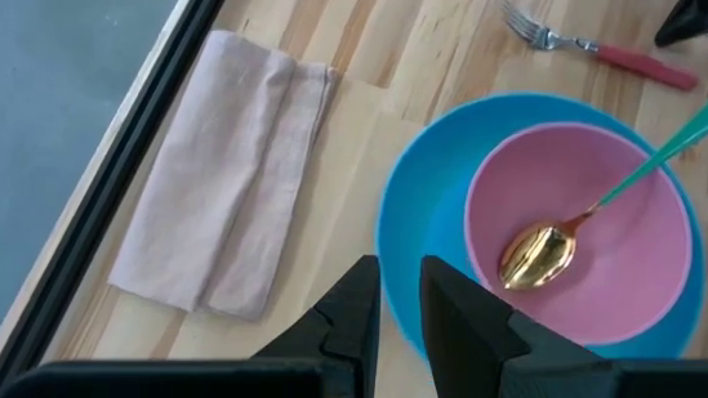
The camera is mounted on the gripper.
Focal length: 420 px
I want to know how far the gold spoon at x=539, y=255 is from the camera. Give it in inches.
12.2
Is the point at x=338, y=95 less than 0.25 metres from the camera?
No
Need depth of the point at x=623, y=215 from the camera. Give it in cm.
31.5
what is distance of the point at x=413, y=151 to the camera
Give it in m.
0.342
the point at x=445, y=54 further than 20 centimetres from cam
Yes
